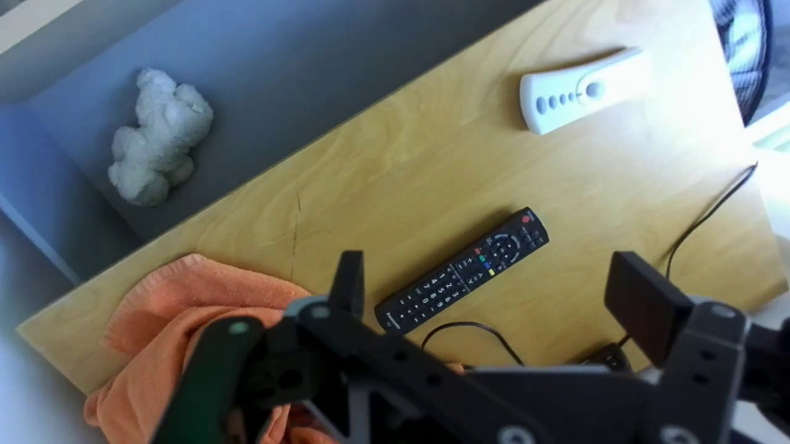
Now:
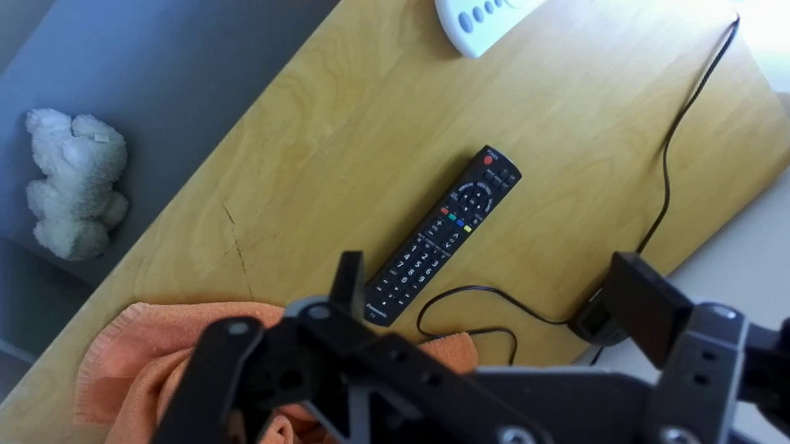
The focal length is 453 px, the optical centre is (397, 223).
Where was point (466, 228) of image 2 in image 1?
[490, 271]
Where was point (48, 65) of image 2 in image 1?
[173, 36]
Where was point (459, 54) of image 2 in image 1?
[526, 128]
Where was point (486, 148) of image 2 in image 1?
[526, 209]
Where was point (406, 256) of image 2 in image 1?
[433, 281]
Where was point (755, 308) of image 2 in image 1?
hidden
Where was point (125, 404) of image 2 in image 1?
[159, 337]
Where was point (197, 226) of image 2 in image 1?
[270, 203]
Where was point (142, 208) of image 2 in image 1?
[204, 176]
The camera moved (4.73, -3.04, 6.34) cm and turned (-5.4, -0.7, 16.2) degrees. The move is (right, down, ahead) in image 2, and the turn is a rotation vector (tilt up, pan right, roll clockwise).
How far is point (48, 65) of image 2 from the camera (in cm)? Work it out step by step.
Same point in image 1: (173, 36)
Lens distortion: small
Without the rotation = (173, 36) rotated by (5.4, 0.7, -16.2) degrees = (121, 59)
Shift in x = 121 - 48 = 73 px
Pixels from centre = 121 - 397 = -276 px
Depth = (focal length · move right - pixels from centre · move ahead) / shift = (453 · 4.73 - (-276) · 6.34) / 73 = (2142.69 - (-1749.84)) / 73 = 3892.53 / 73 = 53.3 cm
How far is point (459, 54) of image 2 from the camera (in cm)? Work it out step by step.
Same point in image 1: (526, 128)
Lens distortion: small
Without the rotation = (526, 128) rotated by (5.4, 0.7, -16.2) degrees = (497, 48)
Shift in x = 497 - 459 = 38 px
Pixels from centre = 497 - 397 = 100 px
Depth = (focal length · move right - pixels from centre · move ahead) / shift = (453 · 4.73 - 100 · 6.34) / 38 = (2142.69 - 634) / 38 = 1508.69 / 38 = 39.7 cm
